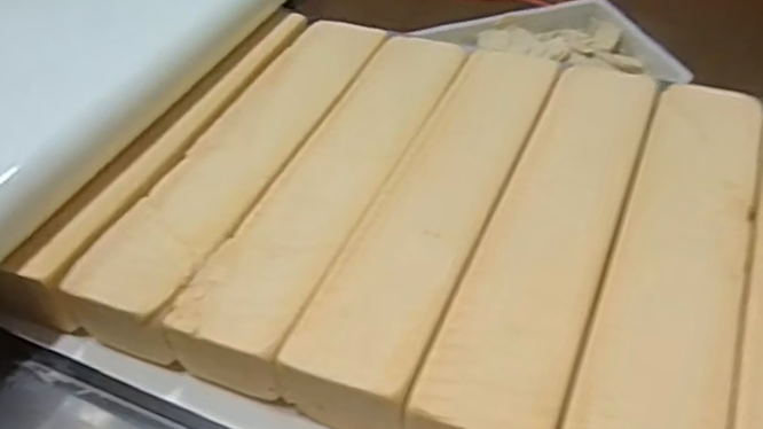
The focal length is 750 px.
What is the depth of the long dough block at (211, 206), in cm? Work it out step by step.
Endpoints: (320, 21), (109, 346)
Physical span ≈ 30.5 cm
Apparent span = √((320 - 109)² + (346 - 21)²) = 387 px
Depth = focal length × physical span / apparent span = 750 × 30.5 / 387 = 59.1 cm
